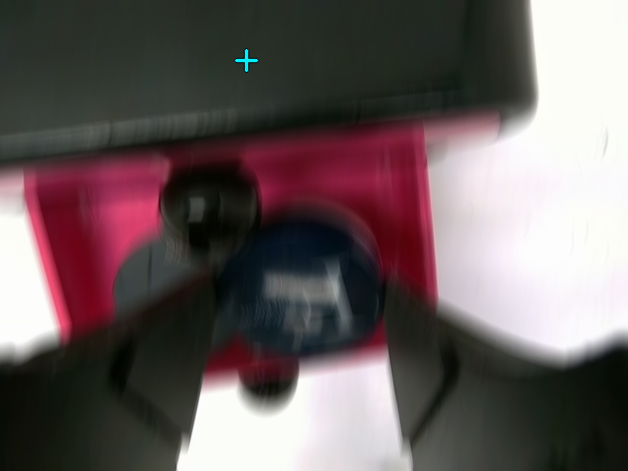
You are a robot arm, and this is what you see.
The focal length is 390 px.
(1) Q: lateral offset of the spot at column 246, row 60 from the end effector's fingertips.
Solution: Left 0.4 inches
